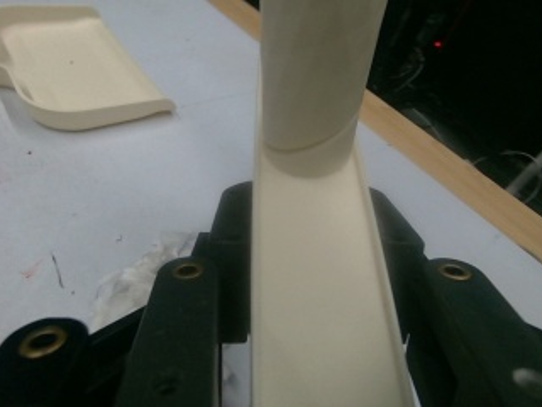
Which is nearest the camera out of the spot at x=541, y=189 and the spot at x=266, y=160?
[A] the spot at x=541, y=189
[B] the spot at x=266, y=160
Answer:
B
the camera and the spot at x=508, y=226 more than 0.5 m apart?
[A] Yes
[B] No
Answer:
B
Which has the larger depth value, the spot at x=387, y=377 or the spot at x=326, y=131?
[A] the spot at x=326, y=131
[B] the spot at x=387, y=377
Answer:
A
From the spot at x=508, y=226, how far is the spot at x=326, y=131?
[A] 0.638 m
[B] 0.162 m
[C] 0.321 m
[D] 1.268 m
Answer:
C
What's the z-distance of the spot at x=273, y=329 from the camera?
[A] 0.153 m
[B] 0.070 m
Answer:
B
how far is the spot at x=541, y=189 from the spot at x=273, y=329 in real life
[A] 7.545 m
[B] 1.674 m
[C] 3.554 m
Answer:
B
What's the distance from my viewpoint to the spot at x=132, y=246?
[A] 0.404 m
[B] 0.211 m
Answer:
B
